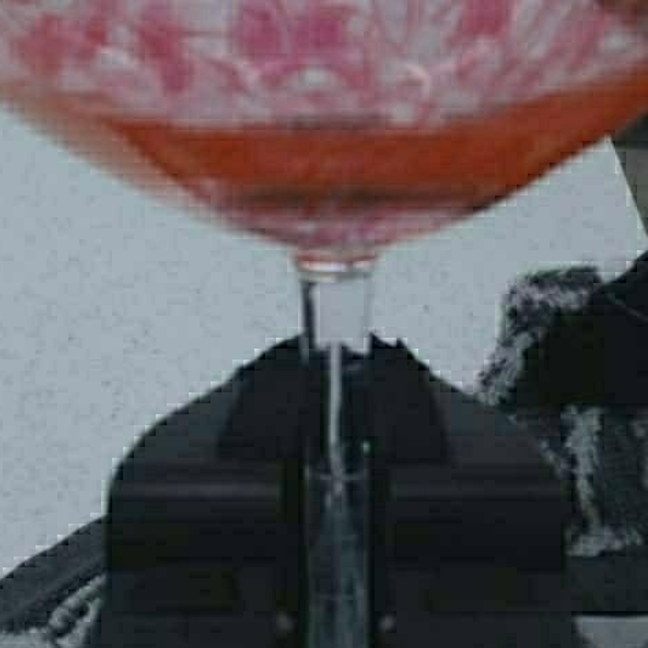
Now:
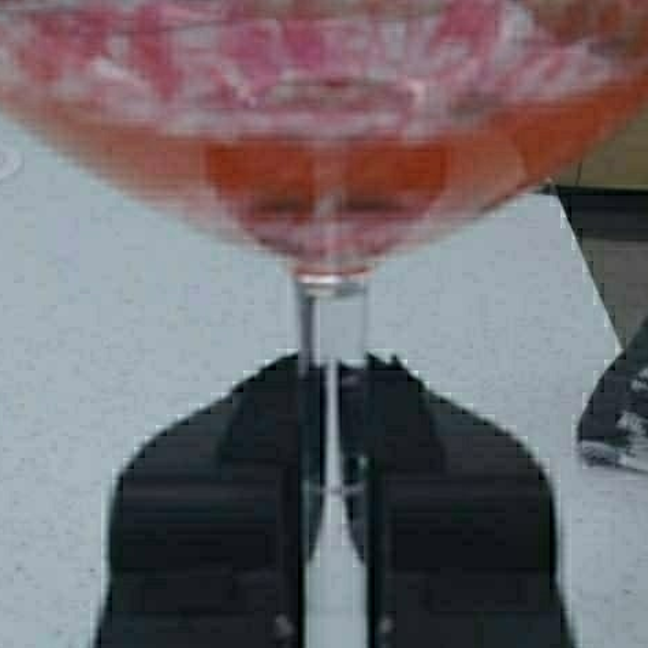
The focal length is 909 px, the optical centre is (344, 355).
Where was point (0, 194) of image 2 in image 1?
out of view
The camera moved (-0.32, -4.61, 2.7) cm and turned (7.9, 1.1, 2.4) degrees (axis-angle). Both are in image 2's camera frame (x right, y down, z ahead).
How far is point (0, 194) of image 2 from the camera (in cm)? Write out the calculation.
In image 1: out of view, so can't triangulate
Depth ≈ 58.3 cm
